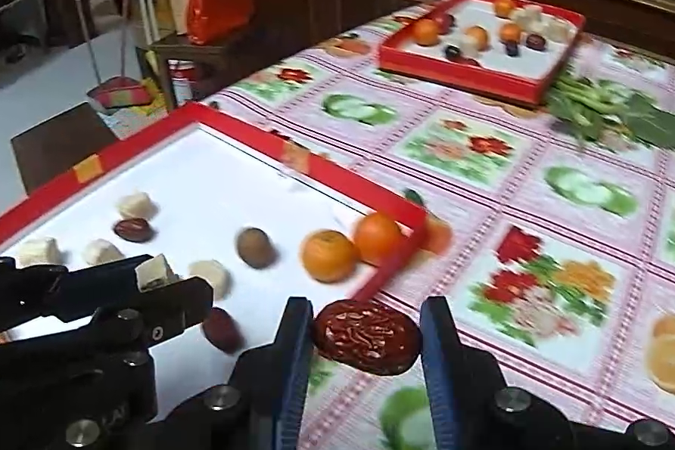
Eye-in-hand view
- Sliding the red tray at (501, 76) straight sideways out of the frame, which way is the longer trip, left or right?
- Left
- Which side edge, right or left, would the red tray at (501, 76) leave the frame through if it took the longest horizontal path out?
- Left
